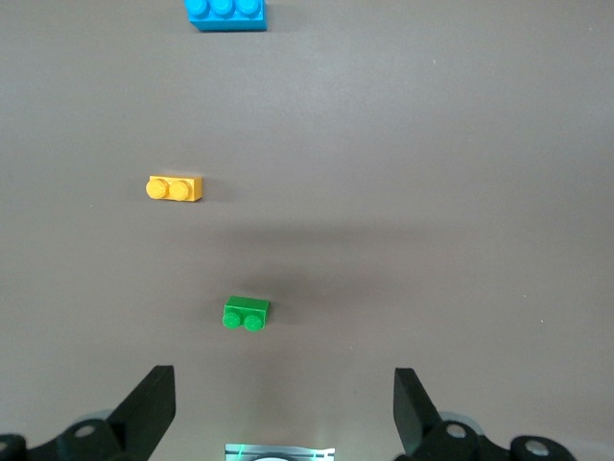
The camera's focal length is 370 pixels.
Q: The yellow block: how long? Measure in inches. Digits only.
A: 3
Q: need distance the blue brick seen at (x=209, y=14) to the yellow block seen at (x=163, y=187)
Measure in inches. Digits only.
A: 9
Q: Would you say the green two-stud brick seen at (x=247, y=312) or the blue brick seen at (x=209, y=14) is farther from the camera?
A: green two-stud brick
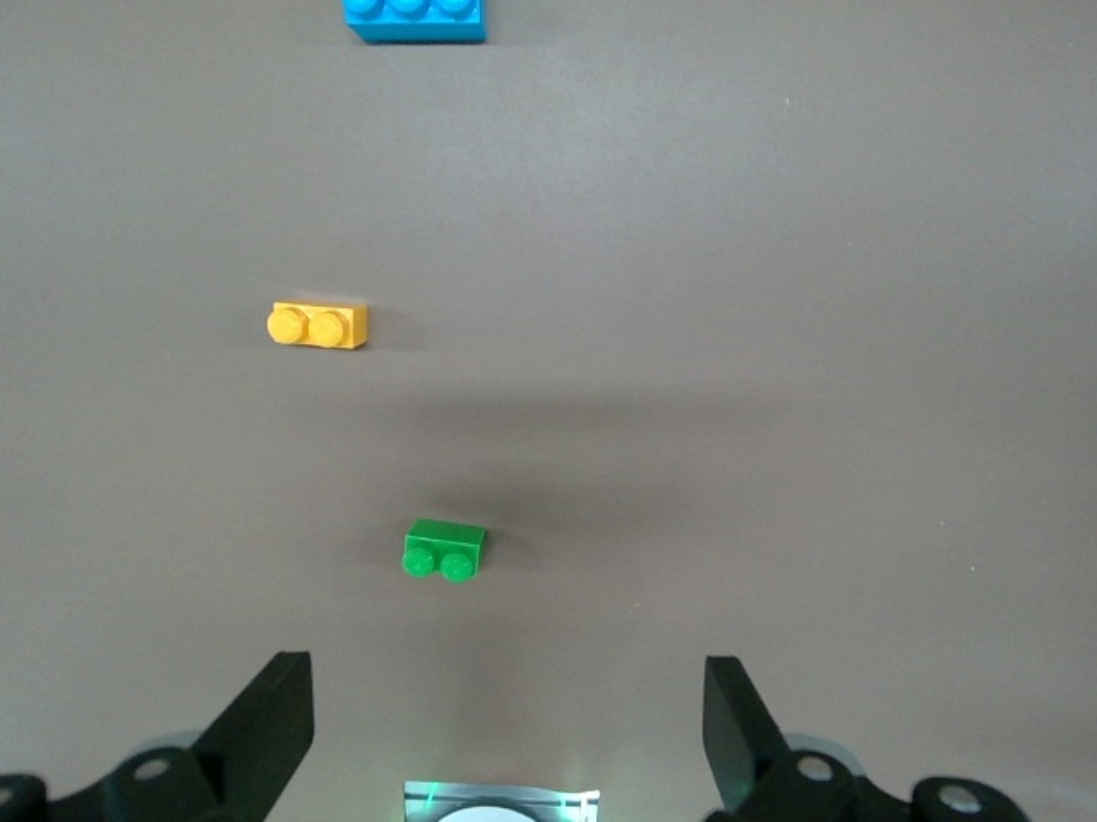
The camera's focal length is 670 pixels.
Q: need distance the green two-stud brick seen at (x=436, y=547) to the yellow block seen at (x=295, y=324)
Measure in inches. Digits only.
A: 8
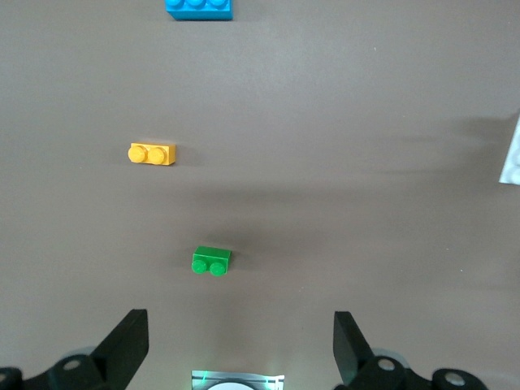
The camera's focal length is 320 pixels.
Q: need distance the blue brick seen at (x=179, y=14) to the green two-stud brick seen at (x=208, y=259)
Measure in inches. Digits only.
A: 15
